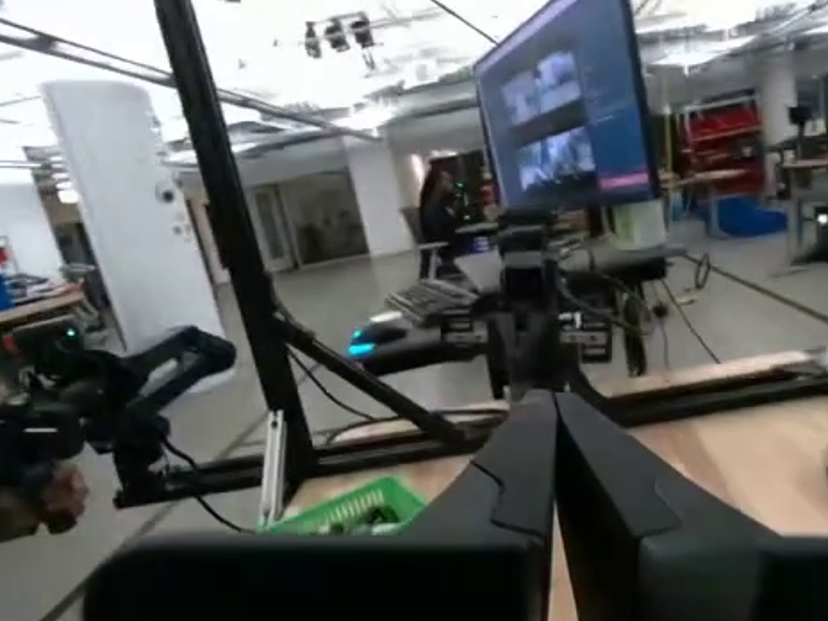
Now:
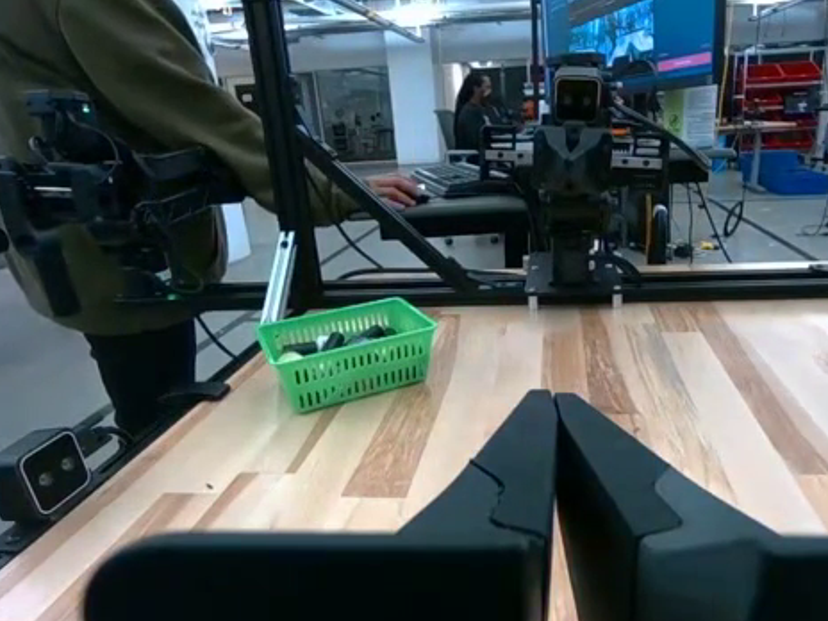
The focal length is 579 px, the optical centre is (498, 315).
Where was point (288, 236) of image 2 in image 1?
[277, 415]
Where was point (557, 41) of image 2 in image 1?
[506, 162]
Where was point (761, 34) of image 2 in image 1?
[696, 90]
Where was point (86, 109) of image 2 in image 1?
[71, 333]
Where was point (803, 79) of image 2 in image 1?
[743, 126]
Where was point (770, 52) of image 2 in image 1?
[707, 107]
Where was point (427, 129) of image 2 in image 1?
[395, 223]
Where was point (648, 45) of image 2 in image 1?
[590, 165]
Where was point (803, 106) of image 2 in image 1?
[749, 150]
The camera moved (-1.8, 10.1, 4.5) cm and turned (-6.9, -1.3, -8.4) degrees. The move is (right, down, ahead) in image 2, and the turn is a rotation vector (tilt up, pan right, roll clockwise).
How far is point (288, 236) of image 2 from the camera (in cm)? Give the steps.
Match in image 1: (277, 415)
Lens distortion: small
Without the rotation = (277, 415) rotated by (6.9, 1.3, 8.4) degrees = (287, 312)
Parallax in y = 312 - 236 = 76 px
Pixels from centre = 312 - 315 = -3 px
Depth = (focal length * move down - pixels from centre * move ahead) / parallax = (579 * 10.1 - (-3) * 4.5) / 76 = (5847.9 - (-13.5)) / 76 = 5861.4 / 76 = 77.1 cm
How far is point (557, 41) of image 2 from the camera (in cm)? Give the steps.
Match in image 1: (506, 162)
Lens distortion: small
Without the rotation = (506, 162) rotated by (6.9, 1.3, 8.4) degrees = (548, 89)
Parallax in y = 89 - 41 = 48 px
Pixels from centre = 89 - 315 = -226 px
Depth = (focal length * move down - pixels from centre * move ahead) / parallax = (579 * 10.1 - (-226) * 4.5) / 48 = (5847.9 - (-1017)) / 48 = 6864.9 / 48 = 143.0 cm
